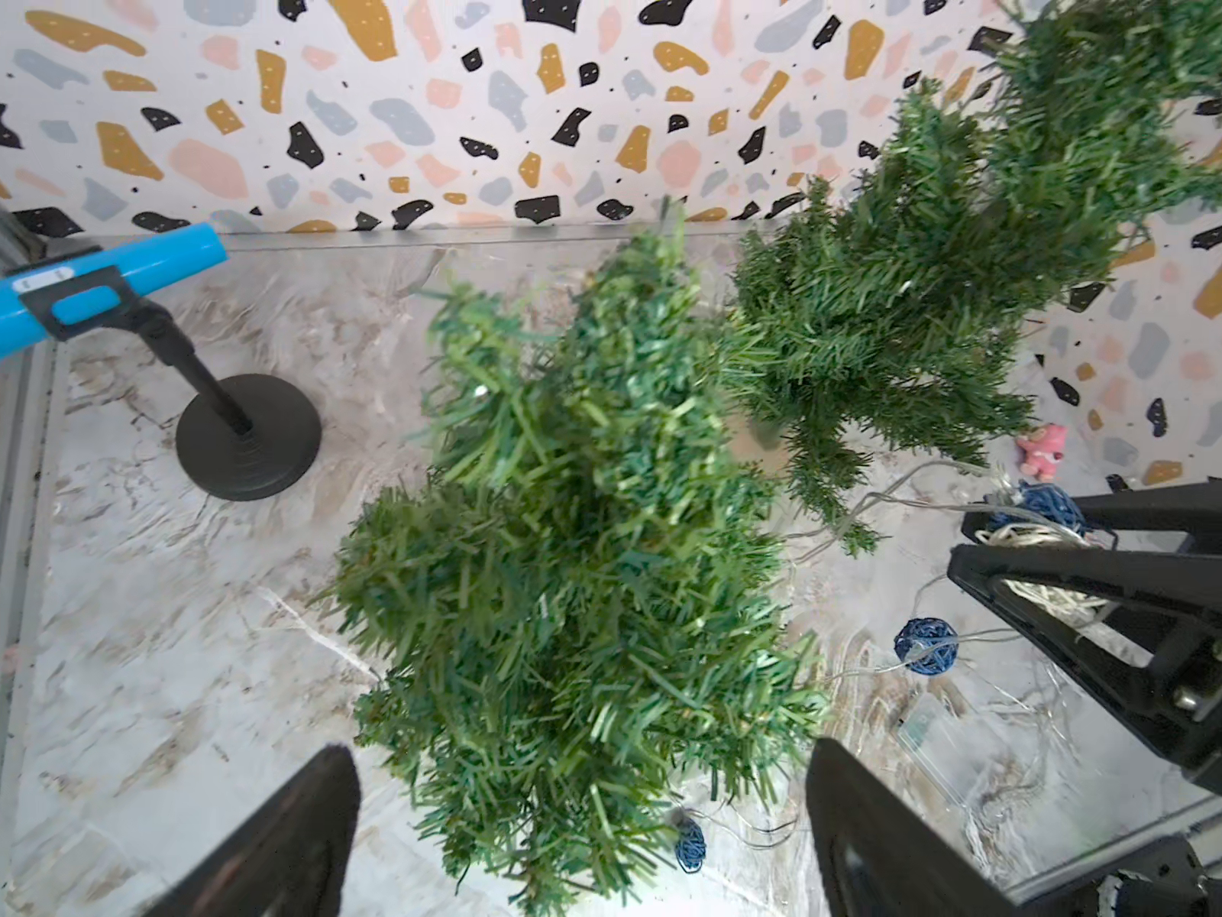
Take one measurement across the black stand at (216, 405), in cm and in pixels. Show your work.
Actual size: about 20.1 cm
Endpoints: (89, 273), (292, 483)
Apparent size = sqrt((292 - 89)^2 + (483 - 273)^2) = 292 px
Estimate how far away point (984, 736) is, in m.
0.49
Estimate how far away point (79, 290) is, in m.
0.28
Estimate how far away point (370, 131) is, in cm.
48.9
